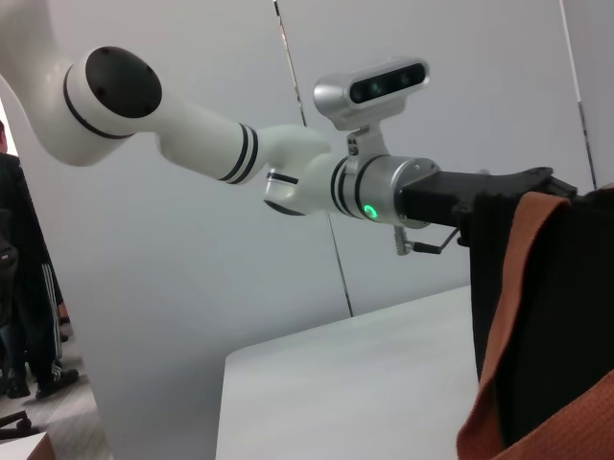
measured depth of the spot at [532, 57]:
34.5 inches
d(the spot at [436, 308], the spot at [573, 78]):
16.1 inches
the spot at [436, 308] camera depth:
32.3 inches
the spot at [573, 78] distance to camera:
34.9 inches
